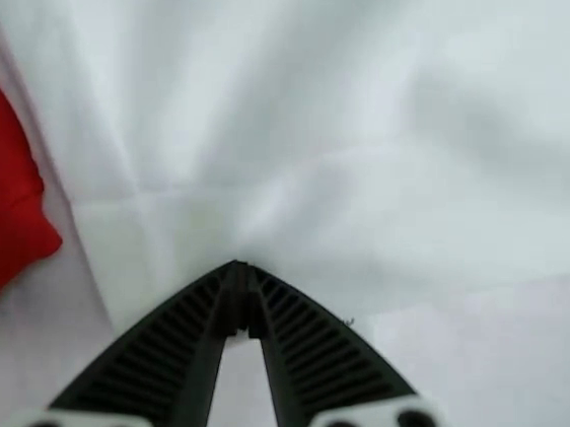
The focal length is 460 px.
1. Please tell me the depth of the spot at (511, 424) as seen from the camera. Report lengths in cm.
14.0
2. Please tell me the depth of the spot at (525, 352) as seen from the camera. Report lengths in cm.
13.3
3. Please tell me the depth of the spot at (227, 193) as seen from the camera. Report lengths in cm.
12.1
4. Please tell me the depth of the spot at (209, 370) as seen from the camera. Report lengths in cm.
10.2
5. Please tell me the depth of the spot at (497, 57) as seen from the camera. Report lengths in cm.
11.1
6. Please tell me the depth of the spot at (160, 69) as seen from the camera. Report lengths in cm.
11.2
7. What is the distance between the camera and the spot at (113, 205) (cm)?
12.1
